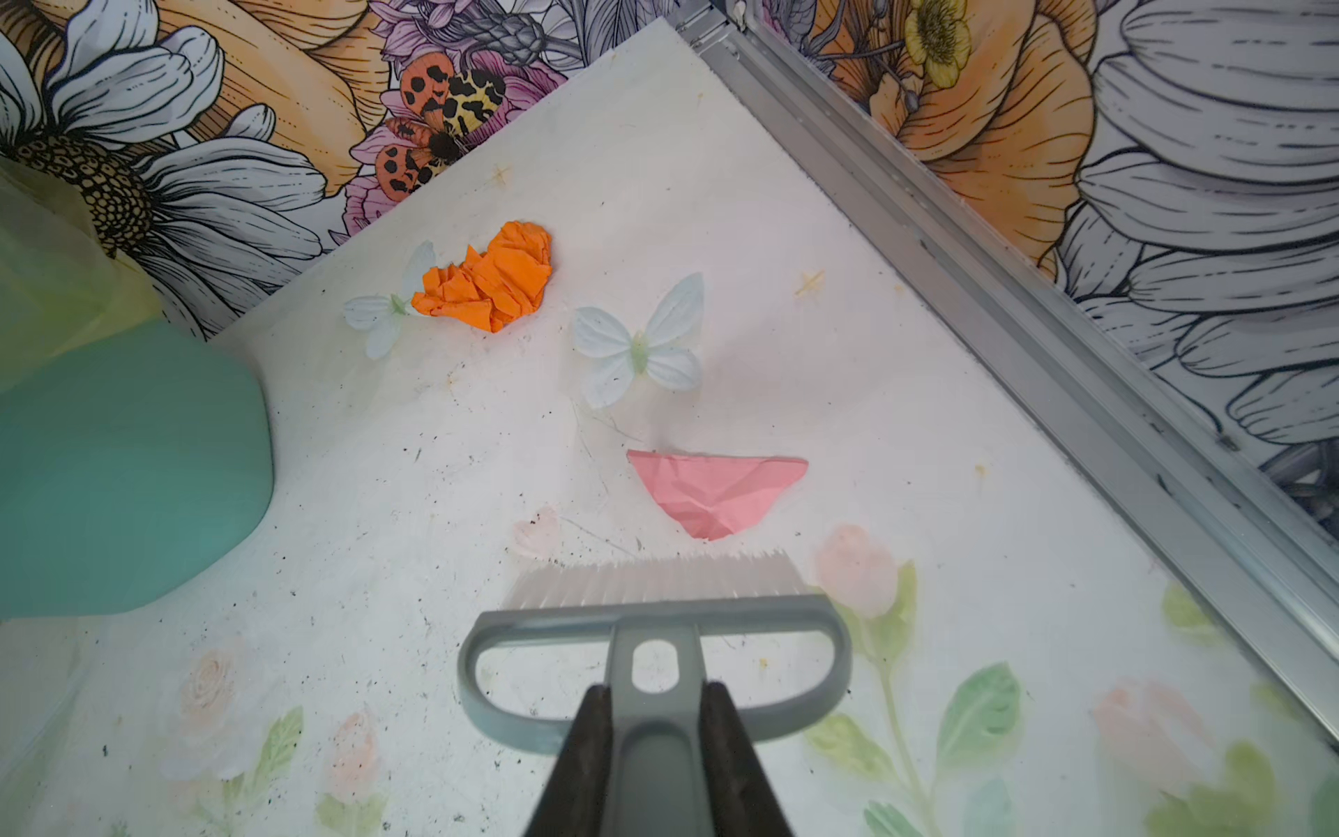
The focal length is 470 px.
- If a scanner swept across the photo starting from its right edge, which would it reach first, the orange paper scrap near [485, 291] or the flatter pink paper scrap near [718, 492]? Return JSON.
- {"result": "the flatter pink paper scrap"}
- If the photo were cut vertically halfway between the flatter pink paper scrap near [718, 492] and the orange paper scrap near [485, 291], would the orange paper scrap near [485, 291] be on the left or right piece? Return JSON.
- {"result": "left"}
